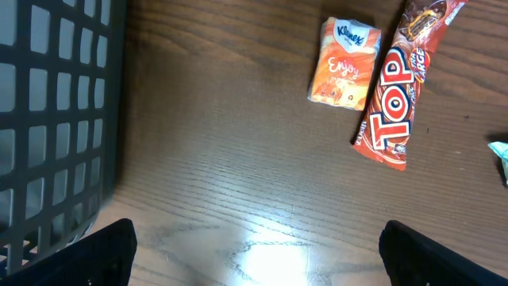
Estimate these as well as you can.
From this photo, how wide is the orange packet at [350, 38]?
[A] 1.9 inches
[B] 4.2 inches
A
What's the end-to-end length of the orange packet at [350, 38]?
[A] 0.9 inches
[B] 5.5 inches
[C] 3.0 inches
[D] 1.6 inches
C
